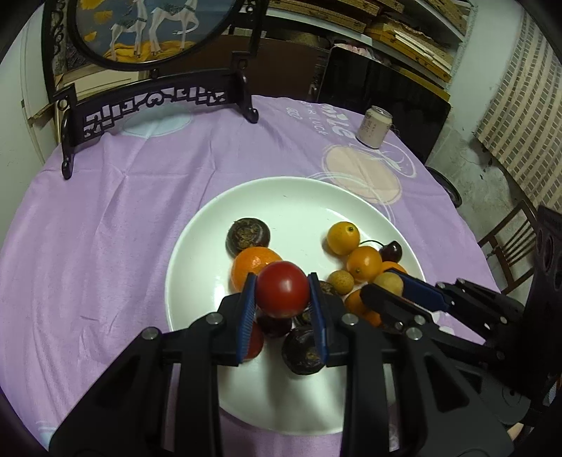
[request] Need depth of the purple tabletop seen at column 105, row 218 from the camera. Answer in mm.
[reply] 184
[request] Which would the camera see as farther away: the can or the red tomato?
[reply] can
[request] how wide is the red tomato, more than 11 mm? Yes or no?
[reply] Yes
[request] Quick one: depth of the white plate? Answer in mm.
[reply] 244
